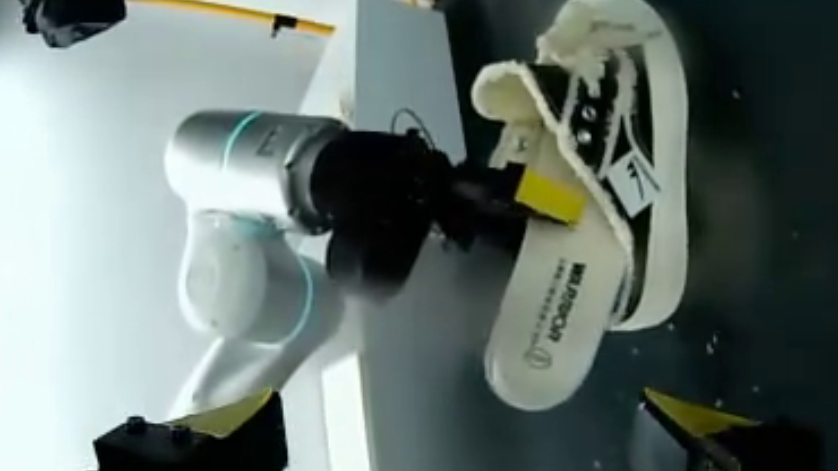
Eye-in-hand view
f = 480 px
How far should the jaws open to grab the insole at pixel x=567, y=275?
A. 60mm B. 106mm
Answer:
A.
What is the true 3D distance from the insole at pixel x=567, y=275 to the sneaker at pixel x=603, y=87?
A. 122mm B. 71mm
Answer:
A.
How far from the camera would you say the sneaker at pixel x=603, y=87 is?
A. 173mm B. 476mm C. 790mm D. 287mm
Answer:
D.
